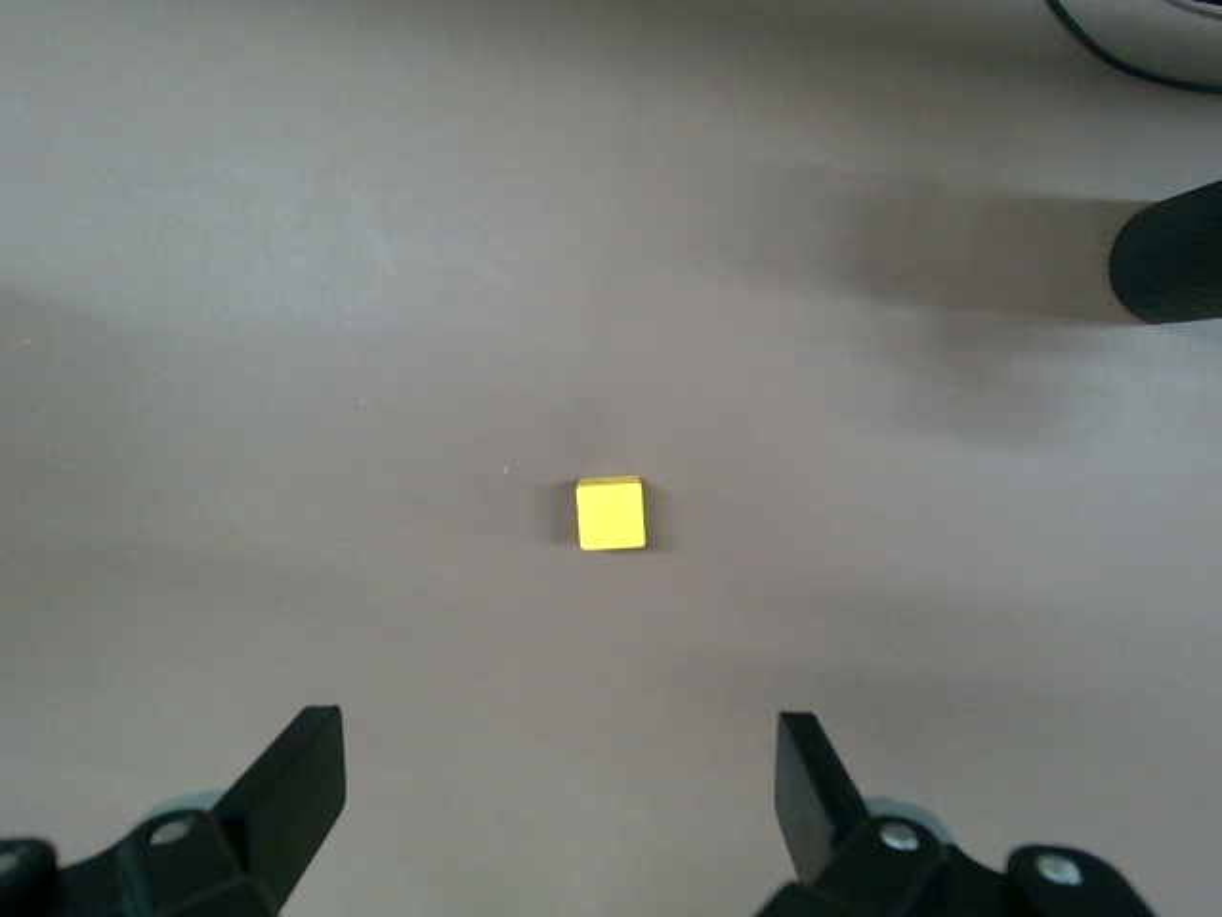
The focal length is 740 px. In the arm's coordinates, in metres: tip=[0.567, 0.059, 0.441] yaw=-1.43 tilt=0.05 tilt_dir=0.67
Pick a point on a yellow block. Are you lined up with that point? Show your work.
Yellow block: at (608, 501)
Spot straight below the gripper: (608, 499)
Error right in the picture ~ 0.000 m
Error up in the picture ~ -0.001 m
Picture right, in the arm's axes = (cos(yaw), sin(yaw)) = (cos(-1.43), sin(-1.43)) = (0.140, -0.990)
Picture up, in the arm's axes = (-sin(yaw), cos(yaw)) = (0.990, 0.140)
Move = error right * picture right + error up * picture up = 0.000 * (0.140, -0.990) + (-0.001) * (0.990, 0.140) = (-0.001, 0.000) m
Target = tip + move = (0.567, 0.059) + (-0.001, 0.000) = (0.566, 0.059) m
Length of the move = sqrt((-0.001)**2 + 0.000**2) = 0.001 m
Lined up (within 0.02 m)? 0.001 < 0.02, so yes
